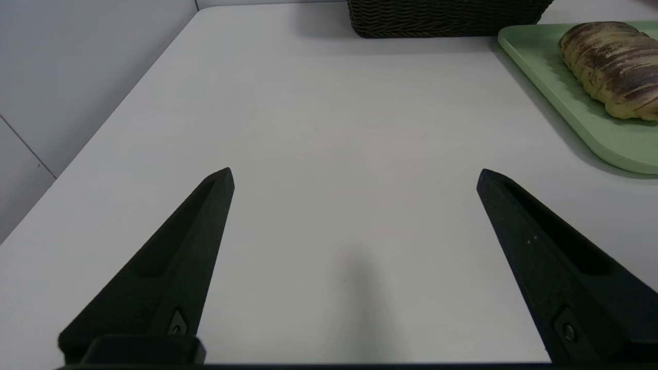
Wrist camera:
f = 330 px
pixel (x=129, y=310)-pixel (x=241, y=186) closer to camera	Pixel (x=129, y=310).
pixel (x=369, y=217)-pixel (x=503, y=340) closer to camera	Pixel (x=503, y=340).
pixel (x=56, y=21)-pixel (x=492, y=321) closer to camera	Pixel (x=492, y=321).
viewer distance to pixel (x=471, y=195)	23.3 cm.
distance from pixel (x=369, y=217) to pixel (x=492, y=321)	9.2 cm.
